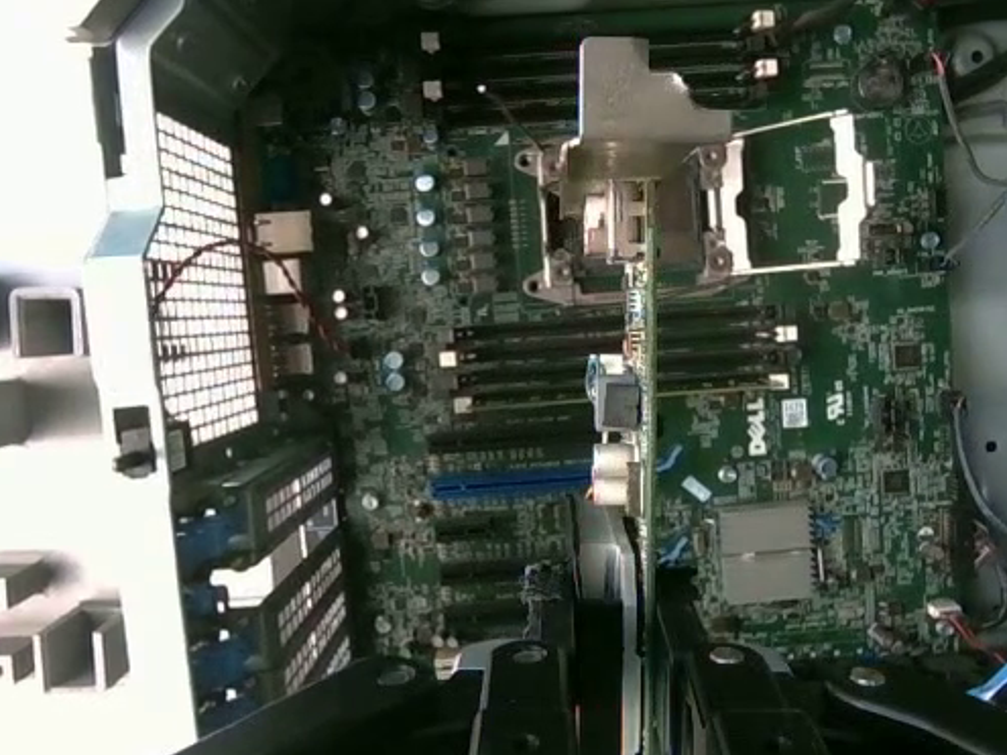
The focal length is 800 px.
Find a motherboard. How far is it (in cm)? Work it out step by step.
Position in the image: (466, 287)
Endpoints: (272, 350), (949, 325)
Apparent size = sqrt((949 - 272)**2 + (350 - 325)**2) = 677 px
Physical size ~ 30.5 cm
Depth = focal length * physical size / apparent size = 800 * 30.5 / 677 = 36.0 cm
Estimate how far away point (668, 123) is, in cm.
12.3
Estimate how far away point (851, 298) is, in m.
0.366
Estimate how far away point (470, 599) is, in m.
0.373
